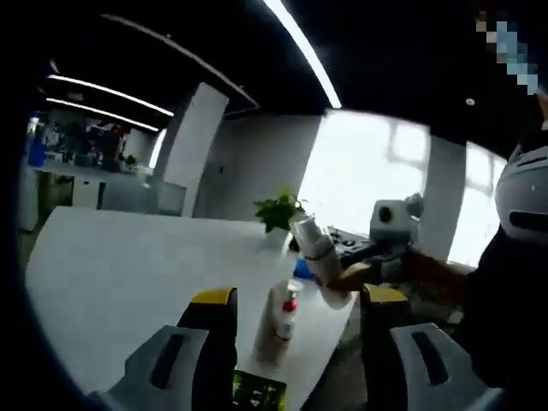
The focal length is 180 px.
The surface at (432, 184) sits 1.98 m from the camera.
Measured in 3D, the distance from the surface at (432, 184) to the surface at (378, 261) is 2.63 m.
Of the surface at (166, 273) and the surface at (211, 222), nearest the camera position is the surface at (166, 273).
Looking at the surface at (154, 116) and the surface at (193, 86), what sits nearer the lens is the surface at (193, 86).
The range from the camera to the surface at (378, 261) is 0.19 m.
As the crow flies, the surface at (166, 273) to the surface at (405, 144) is 2.94 m.
In camera coordinates, the surface at (405, 144) has a depth of 2.17 m.
